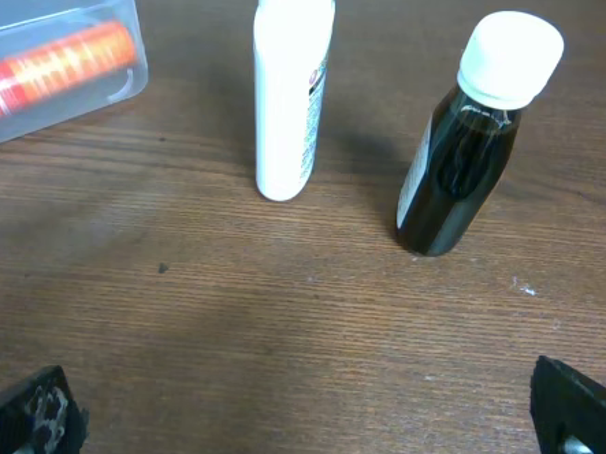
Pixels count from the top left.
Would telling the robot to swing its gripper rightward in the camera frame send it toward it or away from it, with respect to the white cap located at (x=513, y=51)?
toward it

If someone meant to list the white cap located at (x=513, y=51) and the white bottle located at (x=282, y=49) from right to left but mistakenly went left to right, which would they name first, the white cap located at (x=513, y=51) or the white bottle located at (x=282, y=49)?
the white bottle

